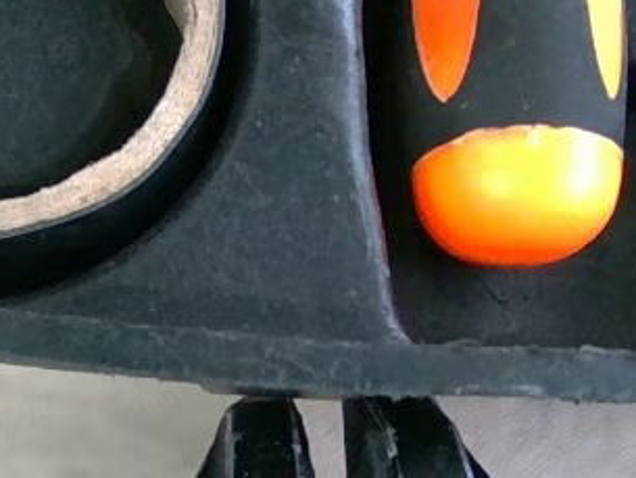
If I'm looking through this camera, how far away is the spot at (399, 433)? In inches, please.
3.2 in.
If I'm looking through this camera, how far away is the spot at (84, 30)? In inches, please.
3.9 in.
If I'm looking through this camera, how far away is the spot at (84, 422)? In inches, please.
4.2 in.
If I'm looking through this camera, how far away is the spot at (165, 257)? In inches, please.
3.5 in.
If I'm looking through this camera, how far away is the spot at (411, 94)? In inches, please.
4.0 in.
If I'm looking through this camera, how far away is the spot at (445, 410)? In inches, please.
4.2 in.
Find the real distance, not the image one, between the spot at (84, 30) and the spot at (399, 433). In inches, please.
2.3 in.
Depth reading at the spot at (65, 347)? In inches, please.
3.0 in.
